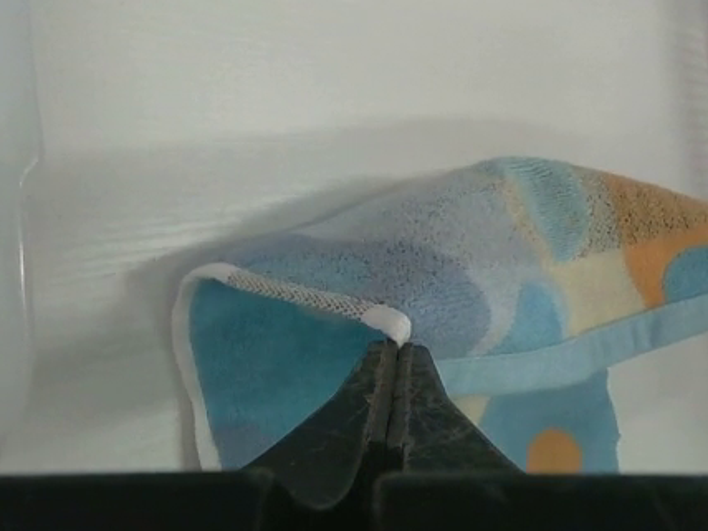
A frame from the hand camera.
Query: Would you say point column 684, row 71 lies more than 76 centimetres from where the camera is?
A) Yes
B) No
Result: B
